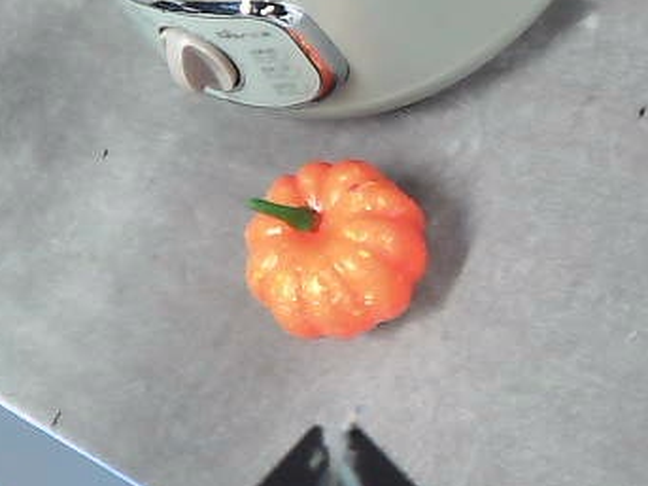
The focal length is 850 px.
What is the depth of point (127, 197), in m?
0.488
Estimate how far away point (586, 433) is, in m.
0.347
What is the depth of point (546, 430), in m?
0.354
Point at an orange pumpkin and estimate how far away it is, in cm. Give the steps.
Position in the image: (339, 252)
Opposite edges: (248, 248), (426, 248)
Apparent size = 426 − 248 = 178 px
Actual size ≈ 8.0 cm
Distance from the camera = focal length × actual size ÷ apparent size = 850 × 8.0 ÷ 178 = 38.2 cm
